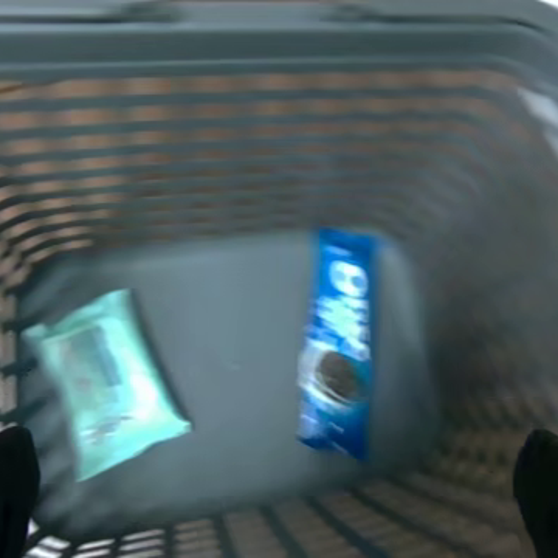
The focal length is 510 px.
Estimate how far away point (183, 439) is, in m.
0.41
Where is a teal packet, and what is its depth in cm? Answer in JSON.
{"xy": [92, 354], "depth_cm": 39.8}
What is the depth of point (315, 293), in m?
0.46
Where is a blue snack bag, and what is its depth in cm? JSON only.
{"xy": [337, 361], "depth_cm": 43.8}
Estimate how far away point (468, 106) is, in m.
0.34
